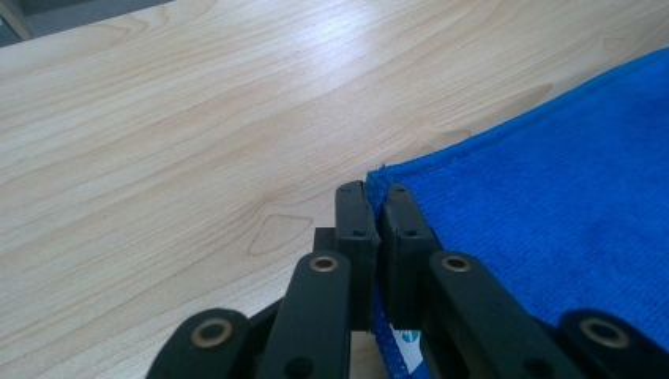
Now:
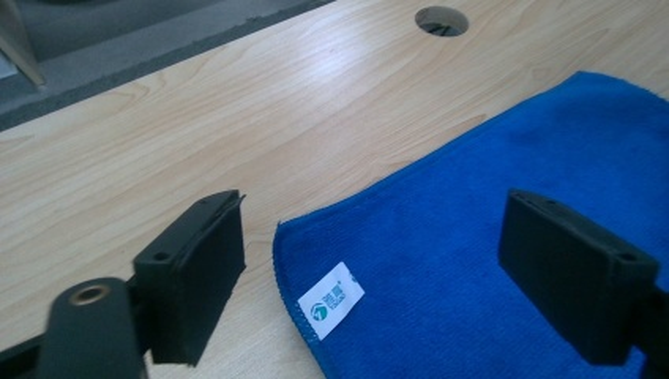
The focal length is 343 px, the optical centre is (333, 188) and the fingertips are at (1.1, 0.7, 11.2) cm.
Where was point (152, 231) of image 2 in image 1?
[143, 194]
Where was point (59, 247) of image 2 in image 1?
[21, 205]
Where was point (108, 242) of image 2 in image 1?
[86, 203]
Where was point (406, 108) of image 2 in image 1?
[458, 69]
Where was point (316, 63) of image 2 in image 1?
[349, 12]
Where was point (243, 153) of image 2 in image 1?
[262, 107]
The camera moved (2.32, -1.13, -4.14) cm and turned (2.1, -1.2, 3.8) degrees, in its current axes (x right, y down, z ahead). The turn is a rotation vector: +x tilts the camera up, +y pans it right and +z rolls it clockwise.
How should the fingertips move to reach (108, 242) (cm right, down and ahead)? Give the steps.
Match in image 1: (86, 203)
Lens distortion: small
With the camera's turn undone = (86, 203) rotated by (-2.1, 1.2, -3.8) degrees = (98, 231)
Disparity in y = 231 - 242 = -11 px
Pixels from centre = 231 - 188 = 43 px
Depth = (focal length * move down - pixels from centre * move ahead) / disparity = (343 * (-1.13) - 43 * (-4.14)) / (-11) = (-387.59 - (-178.02)) / (-11) = -209.57 / (-11) = 19.1 cm
Right of the camera: about -12.7 cm
Down from the camera: about 3.0 cm
Offset = (right, down, depth) - fingertips = (-12.7, 3.0, 19.1) - (1.1, 0.7, 11.2) = (-13.8, 2.3, 7.9) cm
Is that point where the fingertips would close? no
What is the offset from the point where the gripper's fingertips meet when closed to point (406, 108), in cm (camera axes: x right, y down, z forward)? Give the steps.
Match in image 1: (458, 69)
Lens distortion: small
With the camera's turn undone = (458, 69) rotated by (-2.1, 1.2, -3.8) degrees = (457, 74)
Disparity in x = 457 - 406 = 51 px
Pixels from centre = 457 - 333 = 124 px
Depth = (focal length * move right - pixels from centre * move ahead) / disparity = (343 * 2.32 - 124 * (-4.14)) / 51 = (795.76 - (-513.36)) / 51 = 1309.12 / 51 = 25.7 cm
Right of the camera = (x - centre x) * depth / focal length = (406 - 333) * 25.7 / 343 = 5.5 cm
Down from the camera = (y - centre y) * depth / focal length = (108 - 188) * 25.7 / 343 = -6.0 cm
Offset = (right, down, depth) - fingertips = (5.5, -6.0, 25.7) - (1.1, 0.7, 11.2) = (4.4, -6.7, 14.5) cm
Is that point where the fingertips would close? no
